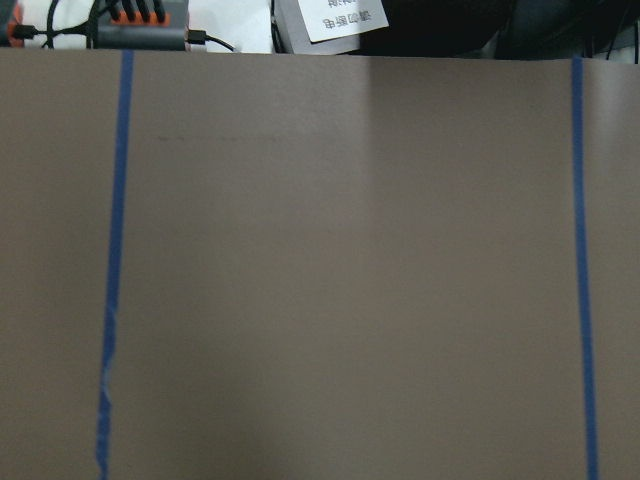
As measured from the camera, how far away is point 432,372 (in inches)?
15.15

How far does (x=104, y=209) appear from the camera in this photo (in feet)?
1.233

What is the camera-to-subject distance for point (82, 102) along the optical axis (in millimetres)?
384

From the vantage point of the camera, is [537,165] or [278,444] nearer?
[278,444]

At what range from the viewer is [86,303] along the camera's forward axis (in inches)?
14.44

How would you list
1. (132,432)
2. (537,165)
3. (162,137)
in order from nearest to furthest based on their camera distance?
(132,432) → (162,137) → (537,165)

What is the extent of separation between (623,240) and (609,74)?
156 millimetres

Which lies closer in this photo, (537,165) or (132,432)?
(132,432)

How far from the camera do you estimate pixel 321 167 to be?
395 millimetres

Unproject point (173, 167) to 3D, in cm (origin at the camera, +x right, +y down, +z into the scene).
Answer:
(-12.3, -5.9, 38.4)

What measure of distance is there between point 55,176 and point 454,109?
34.3 centimetres

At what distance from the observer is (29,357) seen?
1.177 feet

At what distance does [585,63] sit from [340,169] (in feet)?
0.834

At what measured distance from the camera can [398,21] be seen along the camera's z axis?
1.473 feet

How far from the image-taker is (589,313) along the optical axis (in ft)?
1.321

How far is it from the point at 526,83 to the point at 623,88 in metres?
0.095

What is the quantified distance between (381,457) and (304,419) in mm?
70

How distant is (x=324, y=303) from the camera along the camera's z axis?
15.07 inches

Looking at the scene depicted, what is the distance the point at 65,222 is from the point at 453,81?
0.352 m

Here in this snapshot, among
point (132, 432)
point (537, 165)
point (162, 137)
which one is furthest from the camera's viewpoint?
point (537, 165)

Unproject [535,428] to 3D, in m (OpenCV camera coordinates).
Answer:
(0.180, 0.160, 0.388)

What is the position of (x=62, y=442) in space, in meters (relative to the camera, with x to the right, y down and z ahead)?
(-0.199, 0.157, 0.354)
